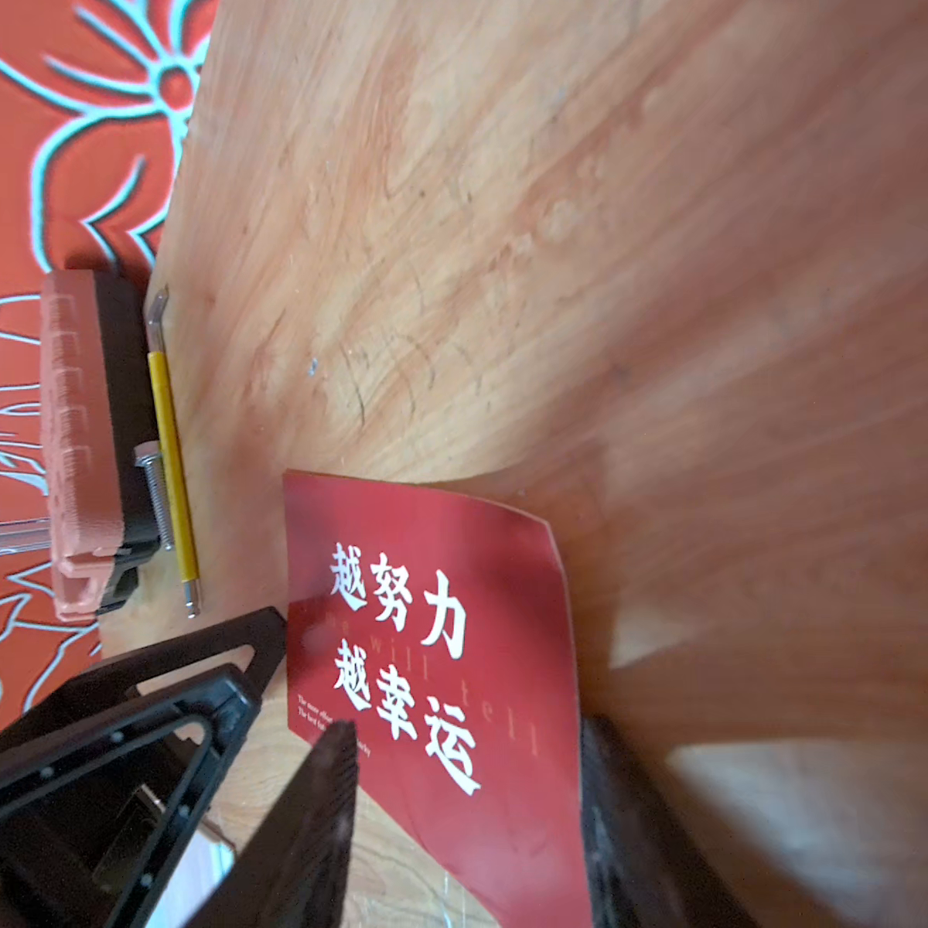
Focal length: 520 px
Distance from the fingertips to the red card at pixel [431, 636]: 4.1 cm.
